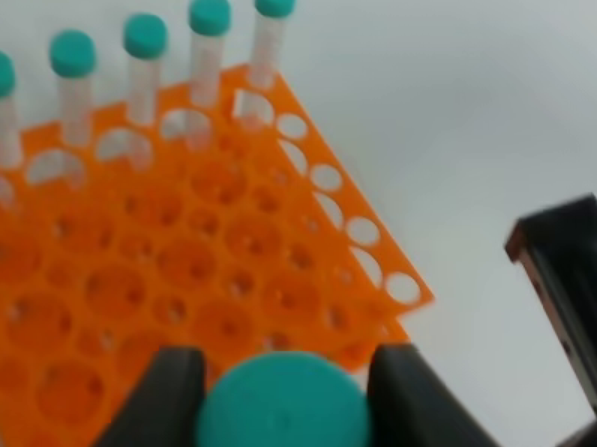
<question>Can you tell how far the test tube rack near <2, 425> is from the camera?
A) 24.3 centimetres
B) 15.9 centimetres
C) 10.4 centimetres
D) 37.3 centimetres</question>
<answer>D)</answer>
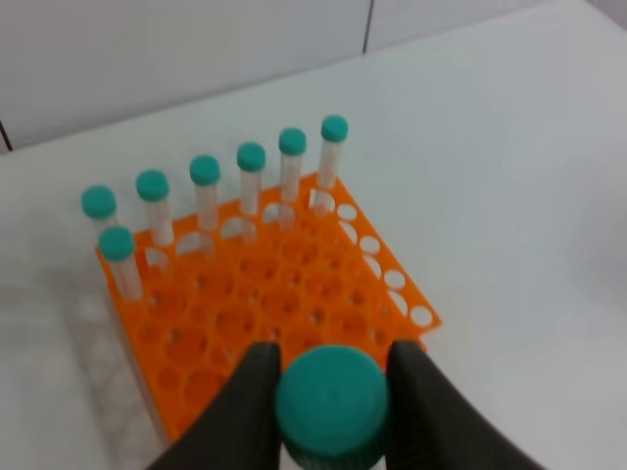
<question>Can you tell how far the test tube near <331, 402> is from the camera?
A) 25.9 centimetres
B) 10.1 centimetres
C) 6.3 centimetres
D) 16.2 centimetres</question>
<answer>B)</answer>
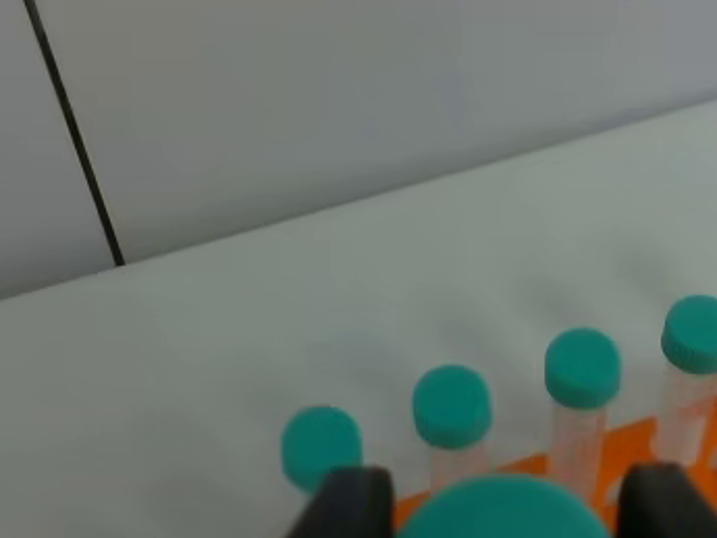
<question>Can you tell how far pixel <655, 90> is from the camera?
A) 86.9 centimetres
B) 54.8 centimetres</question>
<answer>B)</answer>
